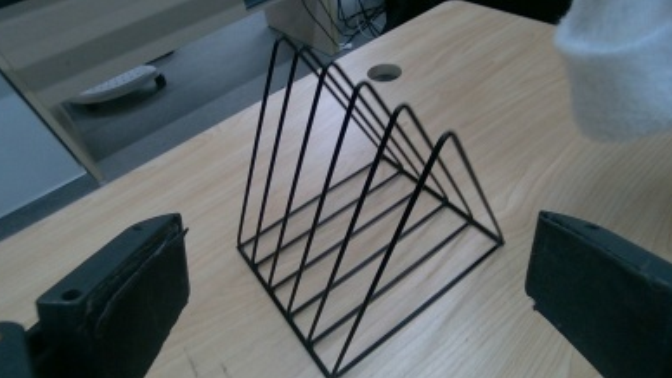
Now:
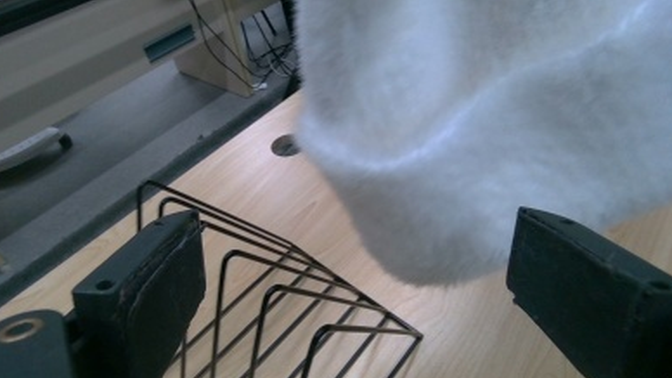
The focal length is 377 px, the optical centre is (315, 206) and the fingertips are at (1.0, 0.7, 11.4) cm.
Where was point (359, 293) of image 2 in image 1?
[444, 201]
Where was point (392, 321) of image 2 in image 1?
[475, 227]
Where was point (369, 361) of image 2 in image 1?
[449, 256]
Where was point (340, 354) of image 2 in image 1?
[421, 246]
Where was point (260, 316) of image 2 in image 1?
[360, 198]
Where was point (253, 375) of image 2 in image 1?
[346, 245]
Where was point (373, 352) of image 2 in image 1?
[453, 249]
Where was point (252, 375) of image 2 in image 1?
[344, 245]
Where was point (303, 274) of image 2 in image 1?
[400, 172]
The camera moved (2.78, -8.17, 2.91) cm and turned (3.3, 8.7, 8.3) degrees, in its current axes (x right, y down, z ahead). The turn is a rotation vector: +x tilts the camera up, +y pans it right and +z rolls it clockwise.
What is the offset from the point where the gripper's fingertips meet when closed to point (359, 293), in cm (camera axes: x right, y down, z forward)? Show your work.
Same point in image 1: (444, 201)
Lens distortion: small
Corrected for the turn = (444, 201) rotated by (-3.3, -8.7, -8.3) degrees = (382, 209)
Disparity in y = 209 − 293 = -84 px
Pixels from centre = 209 − 206 = 3 px
Depth = (focal length × move down − pixels from centre × move ahead) ÷ disparity = (377 × (-8.17) − 3 × 2.91) ÷ (-84) = (-3080.09 − 8.73) ÷ (-84) = -3088.82 ÷ (-84) = 36.8 cm
Right of the camera = (x − centre x) × depth ÷ focal length = (359 − 315) × 36.8 ÷ 377 = 4.3 cm
Down from the camera = (y − centre y) × depth ÷ focal length = (293 − 206) × 36.8 ÷ 377 = 8.5 cm
Offset = (right, down, depth) − fingertips = (4.3, 8.5, 36.8) − (1.0, 0.7, 11.4) = (3.3, 7.8, 25.4) cm
Between the fingers? no
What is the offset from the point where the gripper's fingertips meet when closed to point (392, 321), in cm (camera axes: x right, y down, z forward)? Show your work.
Same point in image 1: (475, 227)
Lens distortion: small
Corrected for the turn = (475, 227) rotated by (-3.3, -8.7, -8.3) degrees = (414, 229)
Disparity in y = 229 − 321 = -92 px
Pixels from centre = 229 − 206 = 23 px
Depth = (focal length × move down − pixels from centre × move ahead) ÷ disparity = (377 × (-8.17) − 23 × 2.91) ÷ (-92) = (-3080.09 − 66.93) ÷ (-92) = -3147.02 ÷ (-92) = 34.2 cm
Right of the camera = (x − centre x) × depth ÷ focal length = (392 − 315) × 34.2 ÷ 377 = 7.0 cm
Down from the camera = (y − centre y) × depth ÷ focal length = (321 − 206) × 34.2 ÷ 377 = 10.4 cm
Offset = (right, down, depth) − fingertips = (7.0, 10.4, 34.2) − (1.0, 0.7, 11.4) = (6.0, 9.7, 22.8) cm
Between the fingers? no
